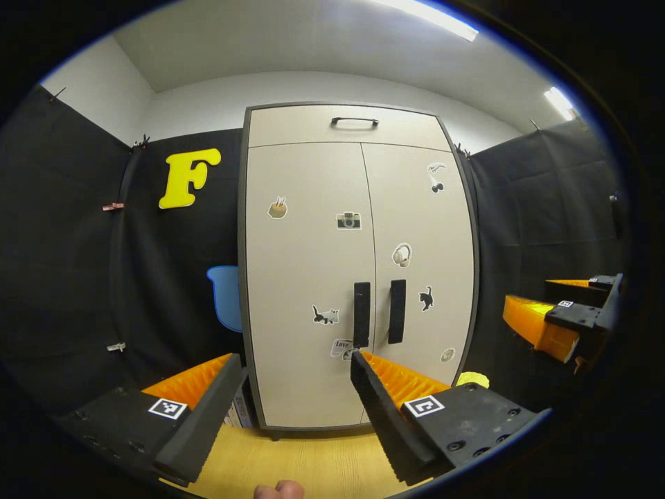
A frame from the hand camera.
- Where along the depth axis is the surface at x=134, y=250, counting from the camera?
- Approximately 0.686 m
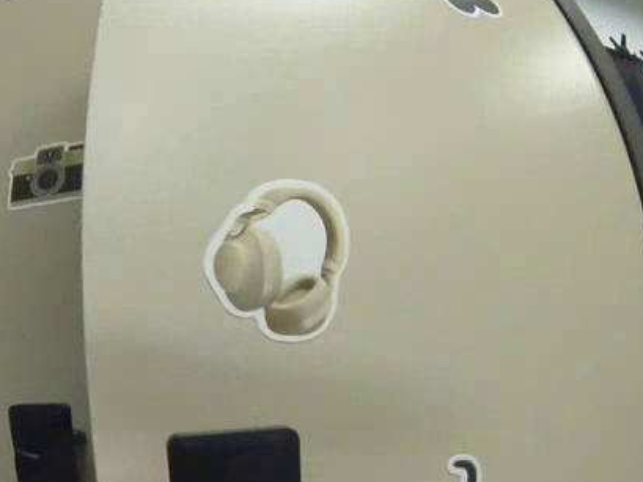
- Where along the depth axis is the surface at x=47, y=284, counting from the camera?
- Approximately 0.235 m
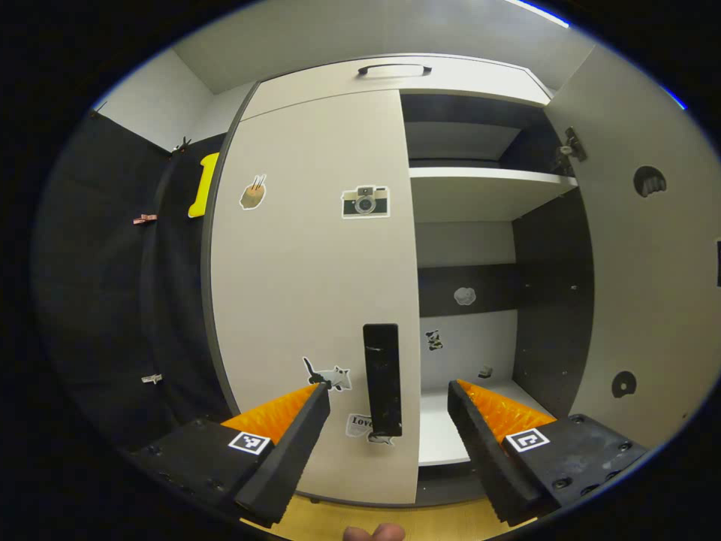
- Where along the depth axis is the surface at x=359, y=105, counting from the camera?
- Approximately 0.259 m
